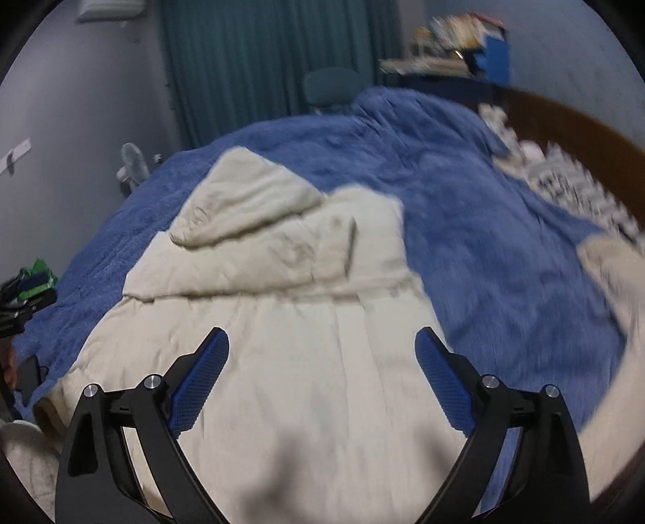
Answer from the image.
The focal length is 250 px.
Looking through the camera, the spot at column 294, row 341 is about 27 centimeters away.
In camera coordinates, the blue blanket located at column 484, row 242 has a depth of 36 centimeters.
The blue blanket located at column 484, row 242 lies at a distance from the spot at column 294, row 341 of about 34 centimeters.
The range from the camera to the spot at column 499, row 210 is 40 centimeters.
